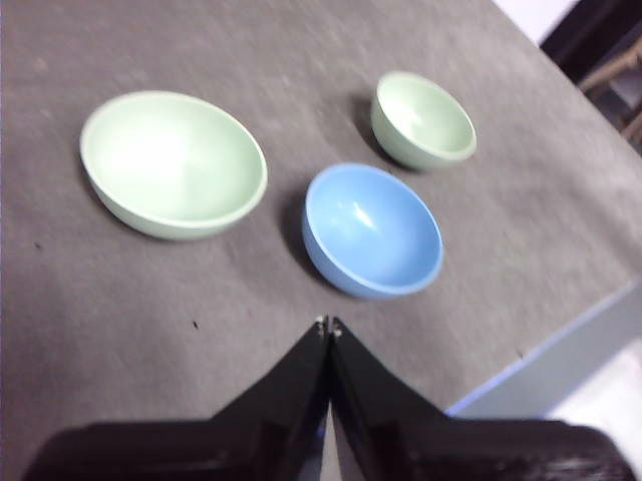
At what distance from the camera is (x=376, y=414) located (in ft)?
0.26

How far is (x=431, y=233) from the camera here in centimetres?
43.0

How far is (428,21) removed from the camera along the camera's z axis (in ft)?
2.75

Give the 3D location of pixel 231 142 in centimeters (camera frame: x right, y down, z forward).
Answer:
(-8.7, -8.8, 40.9)

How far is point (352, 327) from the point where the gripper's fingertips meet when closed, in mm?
278

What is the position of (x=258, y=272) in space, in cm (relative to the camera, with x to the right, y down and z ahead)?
(-6.1, 2.7, 39.6)

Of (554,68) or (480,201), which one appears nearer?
(480,201)

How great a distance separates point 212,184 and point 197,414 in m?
0.20

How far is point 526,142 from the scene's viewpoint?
2.404 ft

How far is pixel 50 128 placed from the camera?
390mm

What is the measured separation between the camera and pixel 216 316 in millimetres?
357

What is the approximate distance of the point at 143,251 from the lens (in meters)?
0.36

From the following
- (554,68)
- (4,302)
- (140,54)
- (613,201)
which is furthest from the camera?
(554,68)

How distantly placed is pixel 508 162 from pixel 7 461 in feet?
2.16

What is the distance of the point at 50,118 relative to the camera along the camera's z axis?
0.40 m

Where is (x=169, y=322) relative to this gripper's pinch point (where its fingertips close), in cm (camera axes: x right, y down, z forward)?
(-11.8, 3.3, 20.6)

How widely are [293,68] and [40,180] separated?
0.33m

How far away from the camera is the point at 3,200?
0.34m

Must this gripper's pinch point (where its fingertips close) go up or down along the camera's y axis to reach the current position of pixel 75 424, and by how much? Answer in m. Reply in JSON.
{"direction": "down", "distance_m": 0.086}

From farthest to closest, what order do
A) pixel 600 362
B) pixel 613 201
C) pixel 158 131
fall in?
pixel 613 201
pixel 600 362
pixel 158 131

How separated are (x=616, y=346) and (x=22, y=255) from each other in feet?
2.00

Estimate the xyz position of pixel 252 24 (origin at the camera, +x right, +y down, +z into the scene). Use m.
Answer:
(-0.099, -0.284, 0.598)

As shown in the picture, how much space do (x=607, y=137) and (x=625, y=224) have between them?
0.821 ft

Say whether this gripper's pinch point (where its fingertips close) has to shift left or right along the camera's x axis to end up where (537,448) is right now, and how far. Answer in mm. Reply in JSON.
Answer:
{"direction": "right", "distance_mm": 24}

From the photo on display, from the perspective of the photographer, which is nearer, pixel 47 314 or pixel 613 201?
pixel 47 314

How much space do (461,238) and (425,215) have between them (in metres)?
0.11

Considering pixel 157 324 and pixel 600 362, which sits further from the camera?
pixel 600 362
